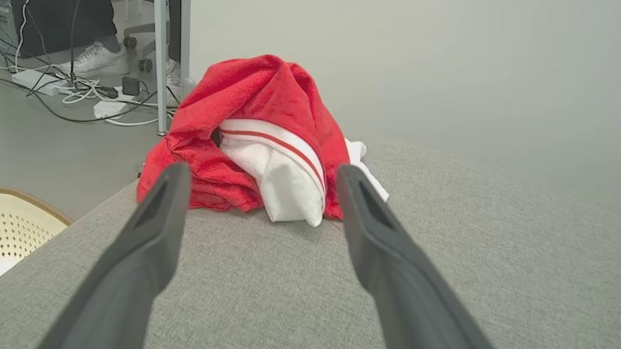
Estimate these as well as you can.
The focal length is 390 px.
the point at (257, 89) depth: 0.314 m
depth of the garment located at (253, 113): 0.318 m
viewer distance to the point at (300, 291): 0.266 m
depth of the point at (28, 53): 1.530 m
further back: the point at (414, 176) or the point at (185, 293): the point at (414, 176)
